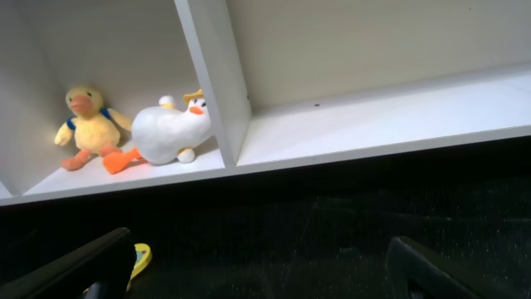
Query: To line the tool tip up with the white divider at (203, 13), do you move up or down in the image?
Result: Up
Query: The yellow duck plush at (91, 127) is on the left or the right of the end effector?
Result: Left
Query: What is the current distance between the fingertips and the white duck plush at (170, 131), in cm?
Result: 27 centimeters
Query: At what distance from the camera does the yellow duck plush at (91, 127) appear, in cm?
Result: 42 centimeters
Query: Would the hand remain short of the white divider at (203, 13) following a 57 centimeters forward move along its axis?
Result: No
Query: Find the left/right offset of the white divider at (203, 13) relative to the tips of the gripper. (in cm)
Result: Left by 7 centimeters
